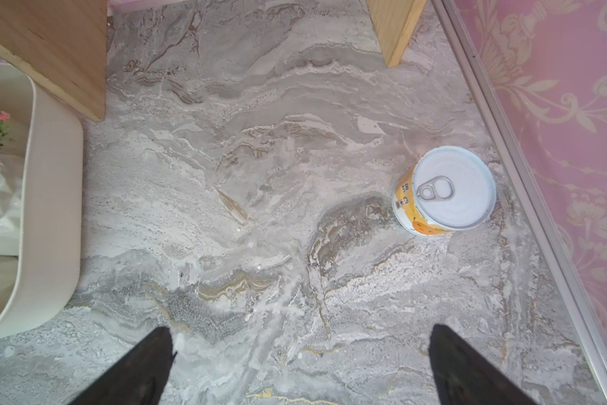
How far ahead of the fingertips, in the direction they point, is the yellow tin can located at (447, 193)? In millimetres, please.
155 millimetres along the approach axis.
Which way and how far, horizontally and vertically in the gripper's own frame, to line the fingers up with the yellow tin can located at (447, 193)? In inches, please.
It's 5.3 inches right and 0.9 inches down in the gripper's frame.
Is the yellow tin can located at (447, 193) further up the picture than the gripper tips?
Yes.
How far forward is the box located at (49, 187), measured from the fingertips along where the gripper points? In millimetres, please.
That'd be 170 millimetres.
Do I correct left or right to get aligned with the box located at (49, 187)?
Hmm, left.
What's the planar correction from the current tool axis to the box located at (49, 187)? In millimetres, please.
The sideways and vertical offset from the gripper's axis to the box located at (49, 187) is 246 millimetres left and 26 millimetres down.
